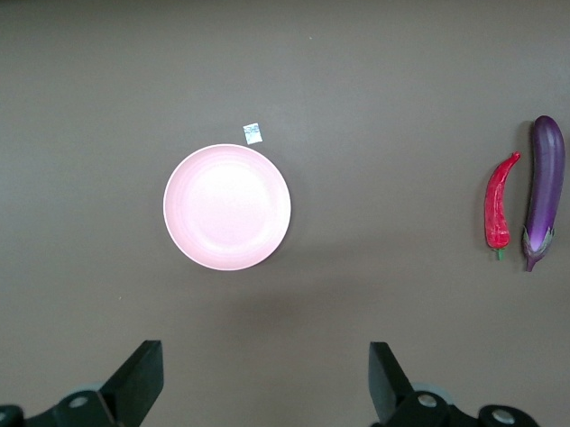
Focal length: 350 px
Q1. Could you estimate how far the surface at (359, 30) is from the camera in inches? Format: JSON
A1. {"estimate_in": 21.3}

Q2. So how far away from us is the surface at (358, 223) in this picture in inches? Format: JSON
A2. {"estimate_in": 22.4}

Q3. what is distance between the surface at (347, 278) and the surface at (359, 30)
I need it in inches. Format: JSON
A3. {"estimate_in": 15.5}

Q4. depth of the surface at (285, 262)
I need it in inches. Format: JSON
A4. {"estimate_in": 22.6}

